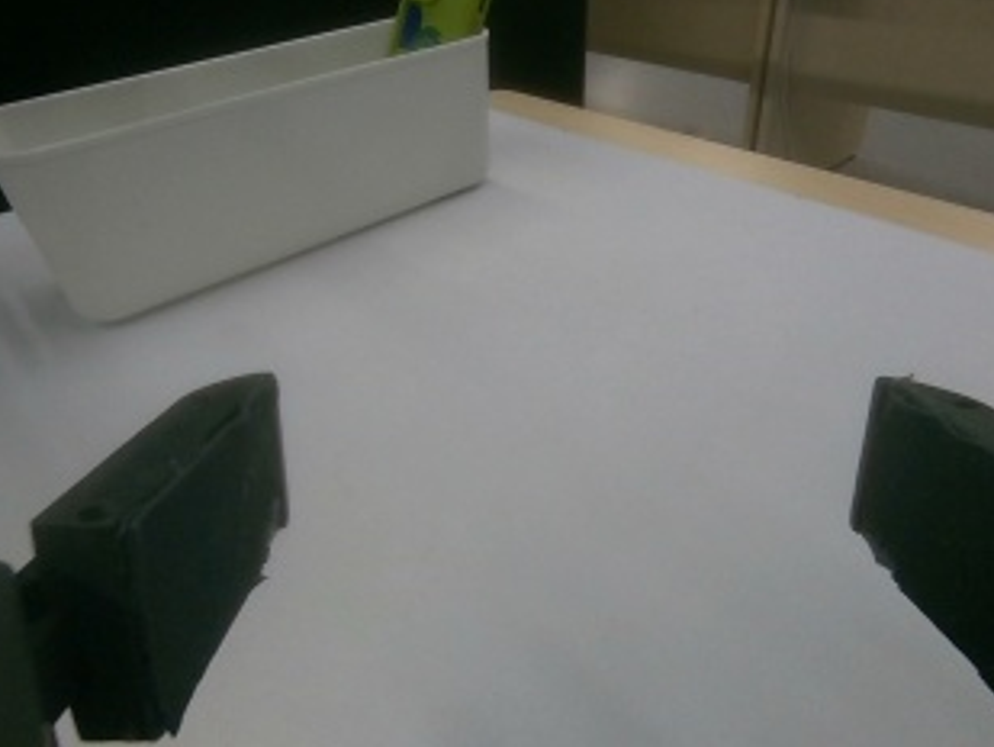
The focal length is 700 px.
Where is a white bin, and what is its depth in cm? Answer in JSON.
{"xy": [181, 175], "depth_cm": 34.1}
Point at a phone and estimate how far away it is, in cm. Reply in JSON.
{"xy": [445, 11], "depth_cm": 44.0}
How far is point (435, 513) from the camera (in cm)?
24.7
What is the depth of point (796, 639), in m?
0.20
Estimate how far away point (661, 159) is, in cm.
49.0
